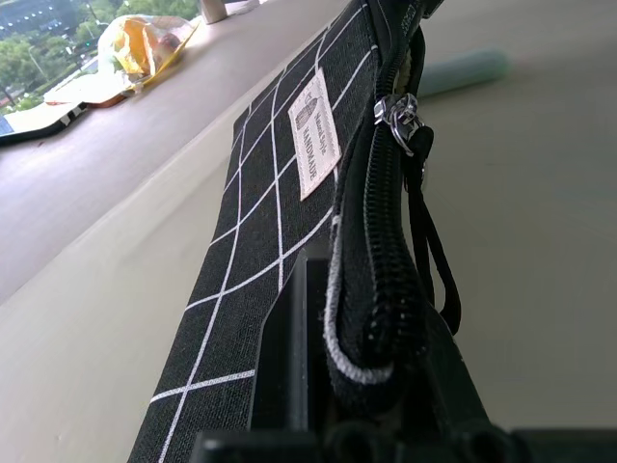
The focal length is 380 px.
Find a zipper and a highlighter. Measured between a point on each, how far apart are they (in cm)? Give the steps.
Zipper: pixel (381, 227), depth ≈ 6.9 cm
Highlighter: pixel (462, 73), depth ≈ 23.0 cm
Gap across the image ≈ 12.4 cm
Depth gap = 23.0 − 6.9 = 16.1 cm
Total distance = √(gap across the image² + depth gap²) = √(12.4² + 16.1²) = 20.3 cm
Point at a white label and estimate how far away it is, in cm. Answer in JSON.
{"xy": [316, 136], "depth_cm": 15.1}
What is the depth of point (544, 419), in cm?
9.0
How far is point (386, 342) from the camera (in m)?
0.059
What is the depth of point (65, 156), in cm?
33.8
